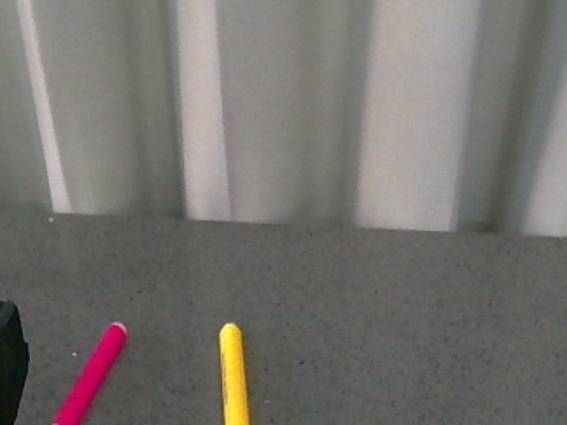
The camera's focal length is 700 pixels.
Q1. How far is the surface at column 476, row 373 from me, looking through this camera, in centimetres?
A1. around 49.3 cm

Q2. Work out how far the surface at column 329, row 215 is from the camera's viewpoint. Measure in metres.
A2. around 0.686 m

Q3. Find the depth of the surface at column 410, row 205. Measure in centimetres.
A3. around 64.0 cm

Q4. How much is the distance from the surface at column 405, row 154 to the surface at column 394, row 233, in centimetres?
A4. around 7.4 cm

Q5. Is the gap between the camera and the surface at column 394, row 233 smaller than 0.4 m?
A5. no

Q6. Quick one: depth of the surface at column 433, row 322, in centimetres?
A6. around 53.7 cm

